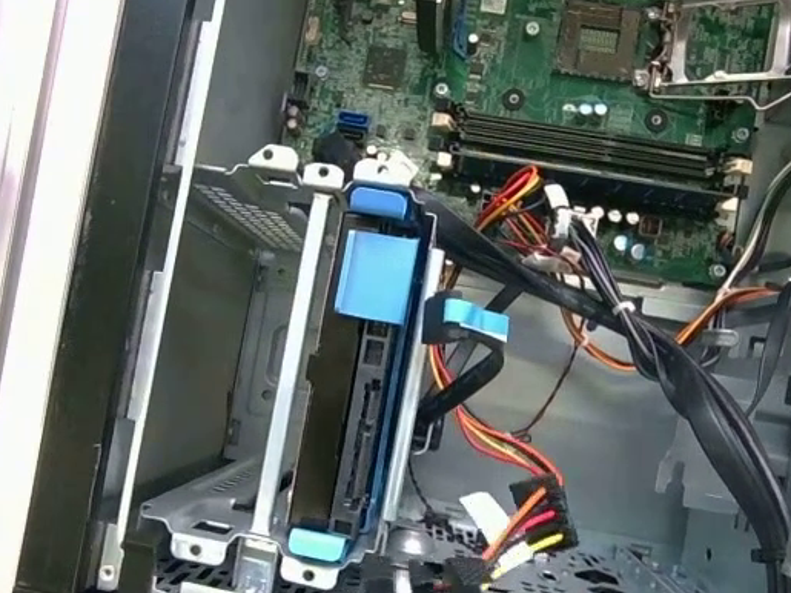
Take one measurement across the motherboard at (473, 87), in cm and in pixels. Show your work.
Actual span ~ 24.3 cm
Endpoints: (300, 54), (753, 140)
Span in the image = sqrt((753 - 300)**2 + (140 - 54)**2) = 461 px
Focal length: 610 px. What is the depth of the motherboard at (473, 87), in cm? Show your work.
Depth = focal length * actual span / span in the image = 610 * 24.3 / 461 = 32.2 cm
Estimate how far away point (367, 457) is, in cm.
19.0
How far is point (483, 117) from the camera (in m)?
0.317
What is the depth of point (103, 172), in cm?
17.5
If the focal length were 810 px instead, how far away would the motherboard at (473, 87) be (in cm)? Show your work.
Depth = focal length * actual span / span in the image = 810 * 24.3 / 461 = 42.7 cm
